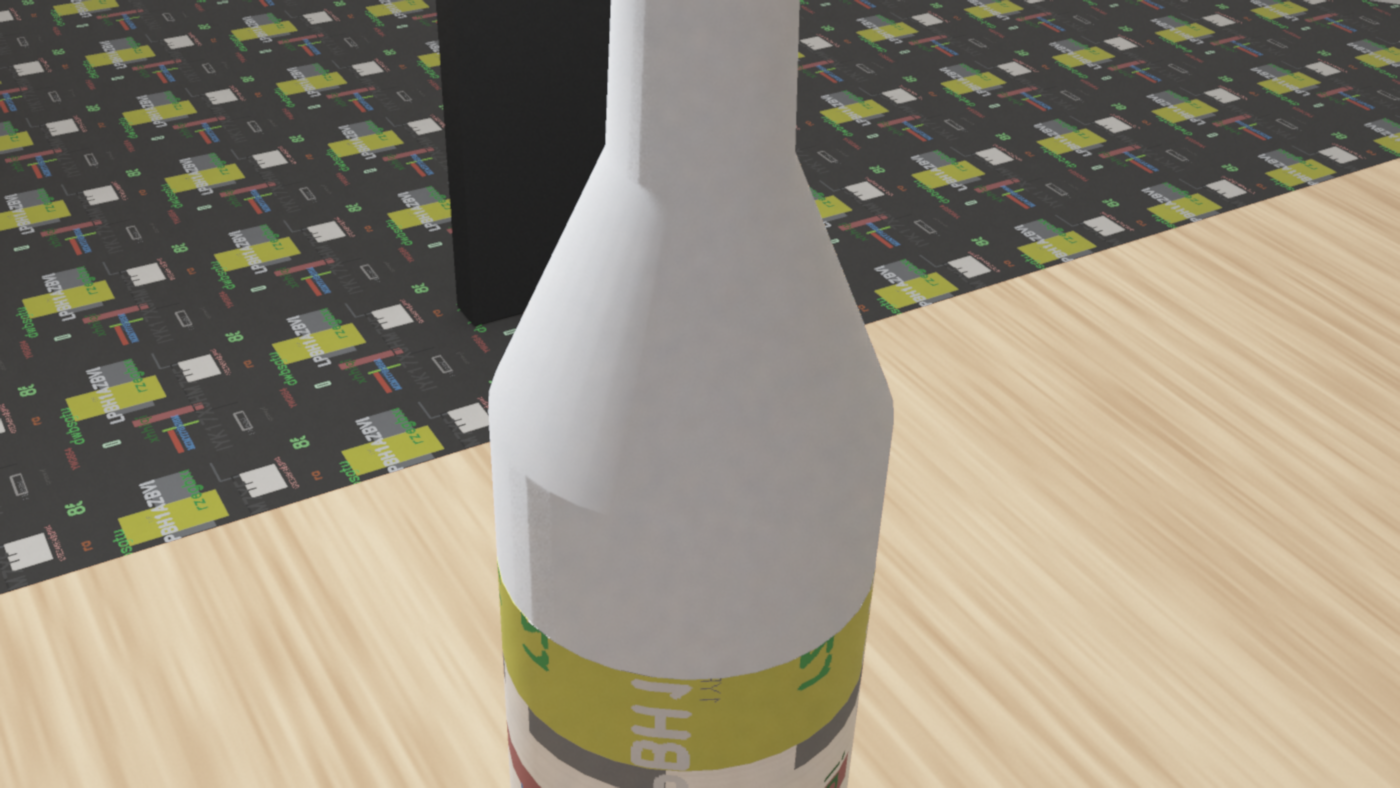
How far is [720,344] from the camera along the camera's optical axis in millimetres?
255

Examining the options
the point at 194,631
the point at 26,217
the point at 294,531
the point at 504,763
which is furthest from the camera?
the point at 26,217

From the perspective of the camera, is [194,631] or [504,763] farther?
[194,631]

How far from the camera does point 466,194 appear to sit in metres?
1.735

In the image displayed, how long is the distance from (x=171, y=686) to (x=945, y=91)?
210.3 cm

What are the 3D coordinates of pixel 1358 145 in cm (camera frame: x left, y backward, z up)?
(-98.3, -231.7, 37.1)

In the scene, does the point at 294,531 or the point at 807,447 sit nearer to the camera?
the point at 807,447

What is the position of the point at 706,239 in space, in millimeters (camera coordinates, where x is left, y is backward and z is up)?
(-1, -251, 25)

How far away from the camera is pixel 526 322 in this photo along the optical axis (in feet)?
0.914

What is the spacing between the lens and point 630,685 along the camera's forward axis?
0.285 meters

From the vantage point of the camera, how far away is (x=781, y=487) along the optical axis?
10.35 inches

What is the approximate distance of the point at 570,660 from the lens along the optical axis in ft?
0.946

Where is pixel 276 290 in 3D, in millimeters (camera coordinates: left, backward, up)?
(517, -1893, 126)

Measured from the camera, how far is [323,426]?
1673mm

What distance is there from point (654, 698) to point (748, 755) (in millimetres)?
25

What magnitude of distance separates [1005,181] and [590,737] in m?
1.977

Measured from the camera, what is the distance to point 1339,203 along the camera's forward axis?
2.498 ft

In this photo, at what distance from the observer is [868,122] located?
2.329 m

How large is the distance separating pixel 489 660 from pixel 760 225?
0.899 ft

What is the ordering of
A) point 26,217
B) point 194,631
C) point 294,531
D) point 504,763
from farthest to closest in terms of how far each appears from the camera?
point 26,217 → point 294,531 → point 194,631 → point 504,763

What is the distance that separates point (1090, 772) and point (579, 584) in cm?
24.4

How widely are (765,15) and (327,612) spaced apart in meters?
0.327

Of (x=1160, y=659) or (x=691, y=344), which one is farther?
(x=1160, y=659)
